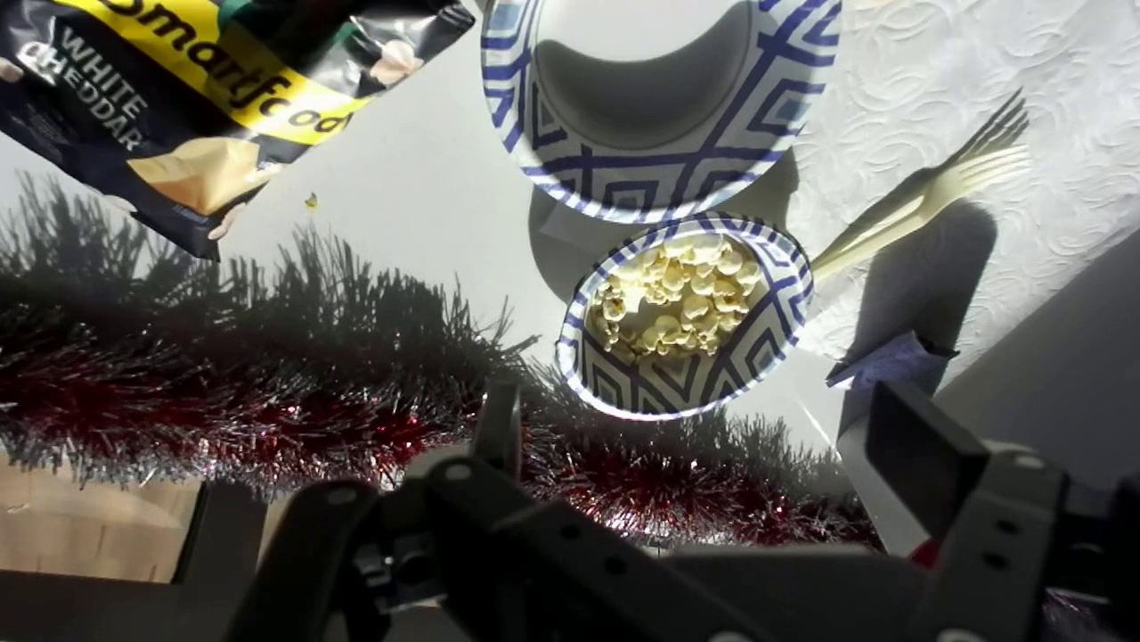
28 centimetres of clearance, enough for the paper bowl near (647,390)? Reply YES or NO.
YES

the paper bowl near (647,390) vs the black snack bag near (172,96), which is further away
The paper bowl is deeper.

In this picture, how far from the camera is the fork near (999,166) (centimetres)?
It's roughly 36.5 centimetres from the lens.

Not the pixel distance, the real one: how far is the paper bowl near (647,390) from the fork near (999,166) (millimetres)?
Around 235 millimetres.

